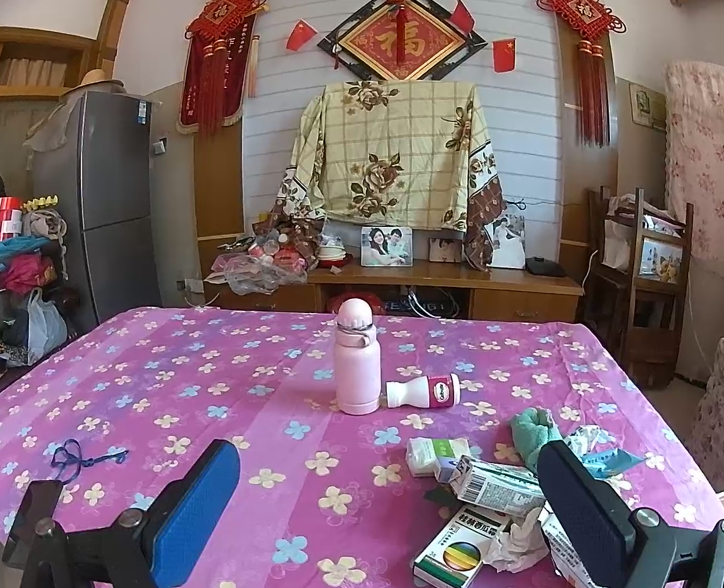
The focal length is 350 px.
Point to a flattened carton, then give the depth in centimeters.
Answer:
(493, 485), 26.2 centimeters

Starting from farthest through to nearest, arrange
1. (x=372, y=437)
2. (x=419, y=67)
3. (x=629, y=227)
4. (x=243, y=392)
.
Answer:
1. (x=419, y=67)
2. (x=629, y=227)
3. (x=243, y=392)
4. (x=372, y=437)

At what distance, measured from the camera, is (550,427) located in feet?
1.190

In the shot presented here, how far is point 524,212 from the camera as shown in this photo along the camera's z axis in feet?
5.509

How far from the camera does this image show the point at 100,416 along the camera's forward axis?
472mm

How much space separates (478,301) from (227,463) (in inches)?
60.50

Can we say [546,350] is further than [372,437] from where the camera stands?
Yes

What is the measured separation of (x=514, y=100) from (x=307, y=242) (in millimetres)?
1321

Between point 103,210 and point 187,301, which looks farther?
point 187,301

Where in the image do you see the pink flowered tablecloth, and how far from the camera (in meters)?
(214, 384), 0.591 meters

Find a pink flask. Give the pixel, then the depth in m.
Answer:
(355,359), 0.475 m

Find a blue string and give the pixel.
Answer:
(75, 459)

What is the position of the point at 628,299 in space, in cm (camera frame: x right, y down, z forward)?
(114.9, -1.8, 120.4)

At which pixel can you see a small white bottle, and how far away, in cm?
(423, 390), 49.3 cm

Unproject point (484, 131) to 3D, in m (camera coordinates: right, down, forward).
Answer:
(0.561, -0.794, 1.474)

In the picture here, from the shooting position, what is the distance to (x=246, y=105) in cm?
174.1

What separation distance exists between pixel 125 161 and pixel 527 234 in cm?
217.9

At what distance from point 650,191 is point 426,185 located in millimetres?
1346

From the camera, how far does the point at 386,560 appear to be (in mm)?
258

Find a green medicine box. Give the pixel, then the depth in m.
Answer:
(452,558), 0.229 m

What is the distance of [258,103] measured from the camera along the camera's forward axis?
5.681 feet

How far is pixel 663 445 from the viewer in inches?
13.58

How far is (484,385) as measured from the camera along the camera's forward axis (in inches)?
22.25
